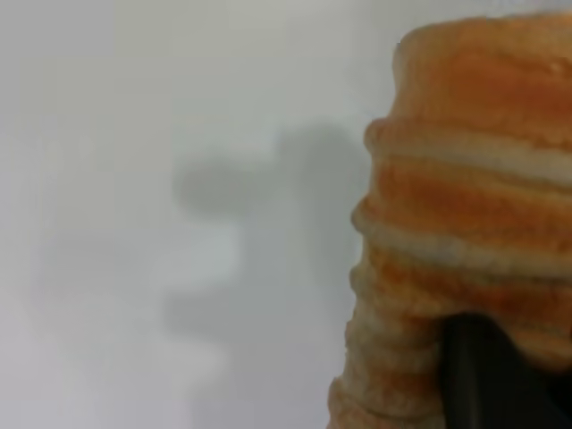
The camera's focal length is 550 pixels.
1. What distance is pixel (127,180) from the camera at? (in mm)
316
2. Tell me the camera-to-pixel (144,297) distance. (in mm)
319
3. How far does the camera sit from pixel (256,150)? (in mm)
319
